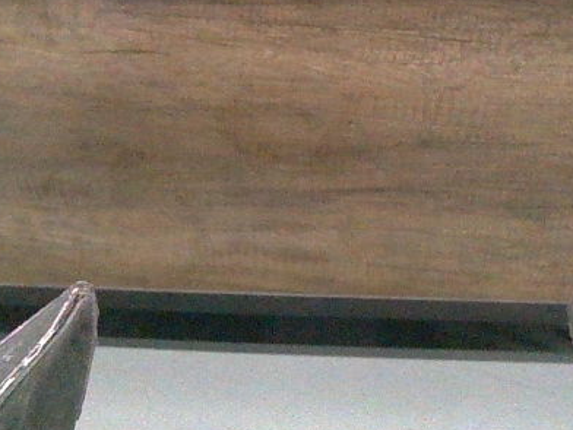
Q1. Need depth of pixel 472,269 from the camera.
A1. I'd say 61.7 centimeters.

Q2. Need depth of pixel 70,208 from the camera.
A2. I'd say 59.7 centimeters.

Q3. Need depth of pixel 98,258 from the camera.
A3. I'd say 63.6 centimeters.

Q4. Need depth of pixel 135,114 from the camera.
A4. I'd say 52.8 centimeters.

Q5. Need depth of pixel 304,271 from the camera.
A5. I'd say 63.5 centimeters.

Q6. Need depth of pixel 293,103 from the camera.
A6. I'd say 51.2 centimeters.

